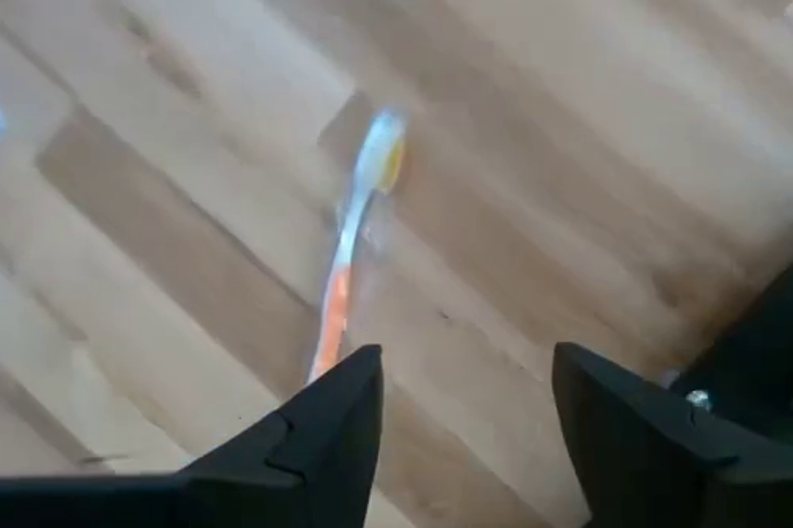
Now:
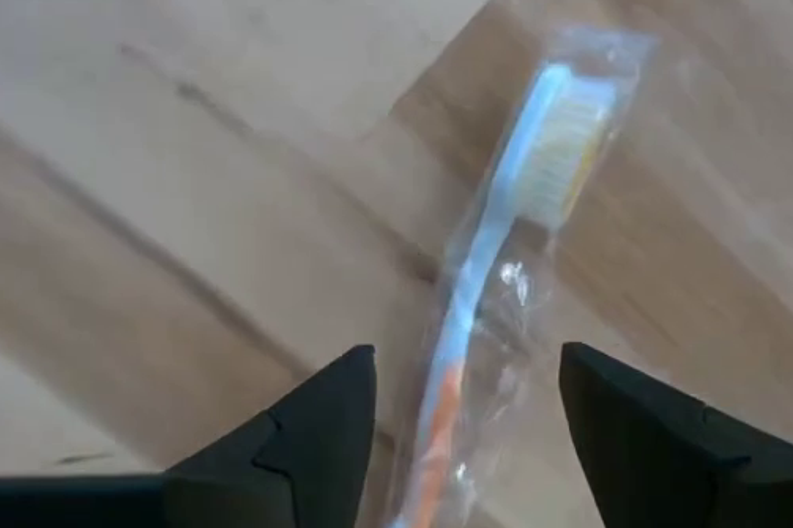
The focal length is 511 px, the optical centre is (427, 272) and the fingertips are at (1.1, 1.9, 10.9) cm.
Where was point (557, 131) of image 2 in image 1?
[380, 148]
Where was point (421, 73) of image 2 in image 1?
[329, 124]
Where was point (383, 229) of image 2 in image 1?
[310, 196]
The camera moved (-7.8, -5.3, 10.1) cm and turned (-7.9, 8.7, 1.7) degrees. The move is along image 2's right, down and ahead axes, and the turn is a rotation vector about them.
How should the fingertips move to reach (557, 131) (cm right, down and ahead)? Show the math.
Match in image 1: (380, 148)
Lens distortion: small
Corrected for the turn = (380, 148) rotated by (7.9, -8.7, -1.7) degrees = (291, 68)
Disparity in x = 291 - 557 = -266 px
Pixels from centre = 291 - 427 = -136 px
Depth = (focal length * move right - pixels from centre * move ahead) / disparity = (511 * (-7.8) - (-136) * 10.1) / (-266) = (-3985.8 - (-1373.6)) / (-266) = -2612.2 / (-266) = 9.8 cm
Right of the camera = (x - centre x) * depth / focal length = (557 - 427) * 9.8 / 511 = 2.5 cm
Down from the camera = (y - centre y) * depth / focal length = (131 - 272) * 9.8 / 511 = -2.7 cm
Offset = (right, down, depth) - fingertips = (2.5, -2.7, 9.8) - (1.1, 1.9, 10.9) = (1.4, -4.6, -1.1) cm
Would the fingertips close on that exact spot? no
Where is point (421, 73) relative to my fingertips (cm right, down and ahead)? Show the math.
Match in image 1: (329, 124)
Lens distortion: small
Corrected for the turn = (329, 124) rotated by (7.9, -8.7, -1.7) degrees = (232, 40)
Disparity in x = 232 - 421 = -189 px
Pixels from centre = 232 - 427 = -195 px
Depth = (focal length * move right - pixels from centre * move ahead) / disparity = (511 * (-7.8) - (-195) * 10.1) / (-189) = (-3985.8 - (-1969.5)) / (-189) = -2016.3 / (-189) = 10.7 cm
Right of the camera = (x - centre x) * depth / focal length = (421 - 427) * 10.7 / 511 = -0.1 cm
Down from the camera = (y - centre y) * depth / focal length = (73 - 272) * 10.7 / 511 = -4.2 cm
Offset = (right, down, depth) - fingertips = (-0.1, -4.2, 10.7) - (1.1, 1.9, 10.9) = (-1.2, -6.1, -0.2) cm
Would the fingertips close on that exact spot? no
